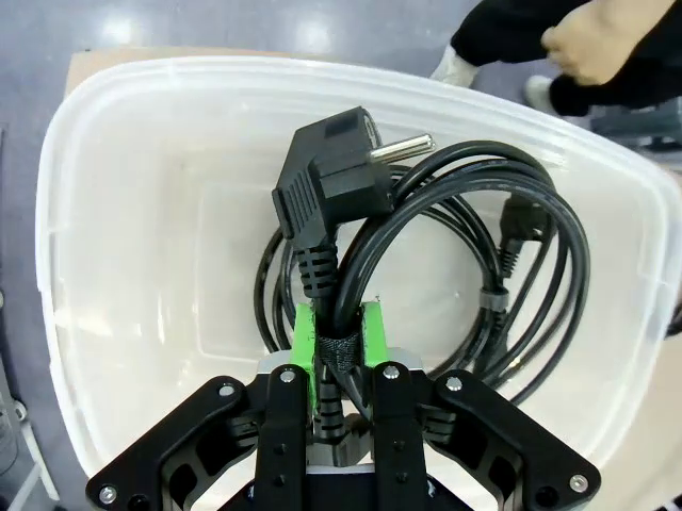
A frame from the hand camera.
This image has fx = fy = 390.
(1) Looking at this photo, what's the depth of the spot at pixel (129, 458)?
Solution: 8 centimeters.
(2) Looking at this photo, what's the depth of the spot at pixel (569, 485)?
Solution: 7 centimeters.
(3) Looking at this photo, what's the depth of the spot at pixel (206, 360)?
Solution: 25 centimeters.
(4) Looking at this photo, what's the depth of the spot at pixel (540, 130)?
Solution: 15 centimeters.
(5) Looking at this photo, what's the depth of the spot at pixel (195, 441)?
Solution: 9 centimeters.
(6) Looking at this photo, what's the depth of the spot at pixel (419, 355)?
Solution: 27 centimeters.
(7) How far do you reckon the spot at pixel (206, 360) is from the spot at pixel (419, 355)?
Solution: 15 centimeters.
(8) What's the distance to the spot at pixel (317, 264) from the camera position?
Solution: 14 centimeters.
